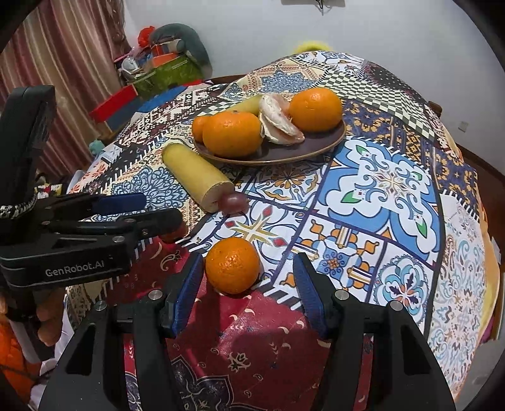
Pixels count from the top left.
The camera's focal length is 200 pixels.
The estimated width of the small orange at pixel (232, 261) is 4 centimeters.
